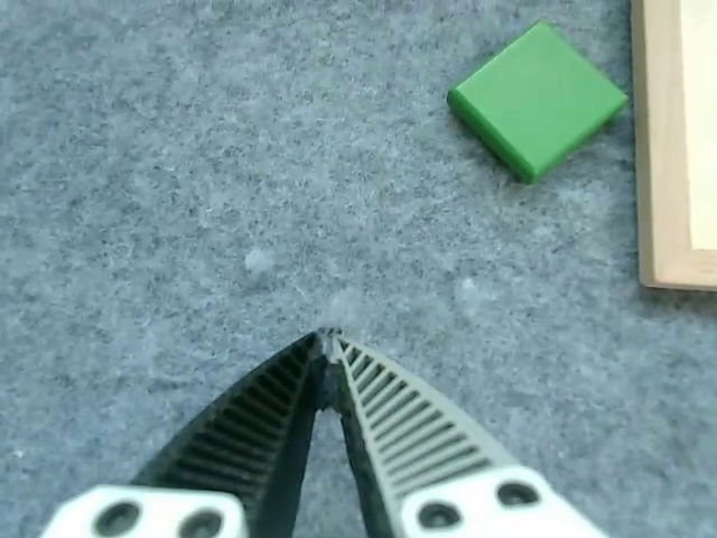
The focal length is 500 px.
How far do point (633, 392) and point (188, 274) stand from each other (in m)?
0.13

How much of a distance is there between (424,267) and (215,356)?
0.212 feet

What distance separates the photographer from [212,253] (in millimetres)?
150

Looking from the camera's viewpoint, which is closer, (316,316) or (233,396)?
(233,396)

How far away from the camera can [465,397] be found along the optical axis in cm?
13.7

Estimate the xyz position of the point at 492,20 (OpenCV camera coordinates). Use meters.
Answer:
(0.041, -0.077, 0.156)

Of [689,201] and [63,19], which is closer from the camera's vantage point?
[689,201]

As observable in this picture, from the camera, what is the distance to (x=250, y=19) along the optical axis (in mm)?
163

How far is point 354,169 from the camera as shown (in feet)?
0.49

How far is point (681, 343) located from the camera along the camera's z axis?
0.439 feet

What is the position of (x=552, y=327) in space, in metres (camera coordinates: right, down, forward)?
(0.053, 0.016, 0.138)

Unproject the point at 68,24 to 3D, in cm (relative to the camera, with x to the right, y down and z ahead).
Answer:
(-9.7, -8.3, 16.9)

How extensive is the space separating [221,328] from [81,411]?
0.05 meters

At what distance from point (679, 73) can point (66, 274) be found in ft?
0.61

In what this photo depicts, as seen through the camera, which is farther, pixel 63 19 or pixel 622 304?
pixel 63 19

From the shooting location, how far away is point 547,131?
0.453 feet

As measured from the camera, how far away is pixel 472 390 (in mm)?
137

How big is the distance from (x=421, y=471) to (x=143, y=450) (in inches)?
3.71

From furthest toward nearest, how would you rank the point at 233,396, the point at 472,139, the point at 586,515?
1. the point at 472,139
2. the point at 586,515
3. the point at 233,396

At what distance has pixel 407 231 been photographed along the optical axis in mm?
146

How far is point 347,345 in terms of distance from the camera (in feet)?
0.40

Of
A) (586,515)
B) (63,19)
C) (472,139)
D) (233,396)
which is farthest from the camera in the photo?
(63,19)

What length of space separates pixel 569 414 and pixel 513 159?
0.07 metres
